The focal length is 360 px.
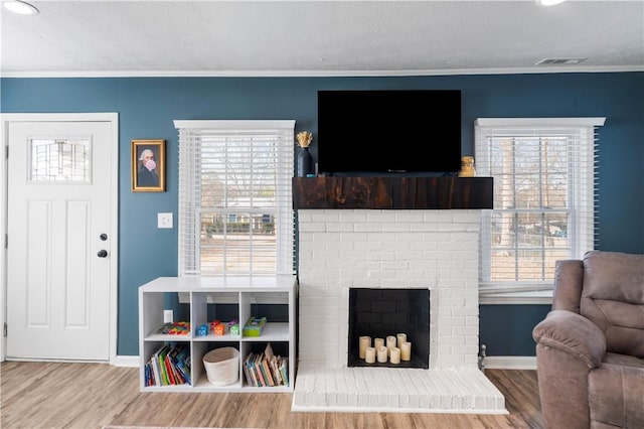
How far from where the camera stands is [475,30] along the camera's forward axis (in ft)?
7.29

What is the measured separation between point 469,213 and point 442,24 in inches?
49.8

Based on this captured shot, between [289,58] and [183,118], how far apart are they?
0.98m

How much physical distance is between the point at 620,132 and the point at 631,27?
932mm

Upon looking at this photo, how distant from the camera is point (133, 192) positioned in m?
2.91

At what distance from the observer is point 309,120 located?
9.51 feet

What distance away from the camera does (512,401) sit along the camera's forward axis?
238 cm

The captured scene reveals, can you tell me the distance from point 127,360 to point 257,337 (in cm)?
122

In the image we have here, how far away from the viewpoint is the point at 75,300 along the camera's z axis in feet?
9.61

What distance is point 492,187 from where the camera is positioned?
8.42 ft

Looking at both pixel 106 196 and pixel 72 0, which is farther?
pixel 106 196

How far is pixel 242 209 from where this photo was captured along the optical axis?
2.91 metres

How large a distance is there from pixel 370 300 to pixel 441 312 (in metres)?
0.52

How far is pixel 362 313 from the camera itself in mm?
2822

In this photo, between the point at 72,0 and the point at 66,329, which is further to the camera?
the point at 66,329

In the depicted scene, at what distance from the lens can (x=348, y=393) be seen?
2275 mm

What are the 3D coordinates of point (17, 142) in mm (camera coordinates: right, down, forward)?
(-2470, -584, 2939)

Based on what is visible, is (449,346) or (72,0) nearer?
(72,0)

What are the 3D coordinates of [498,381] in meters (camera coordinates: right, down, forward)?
(1.30, 1.22, 2.66)

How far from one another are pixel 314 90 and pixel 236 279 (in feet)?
5.27

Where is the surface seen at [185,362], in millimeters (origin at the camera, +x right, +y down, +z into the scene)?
(-972, 1051, 2582)
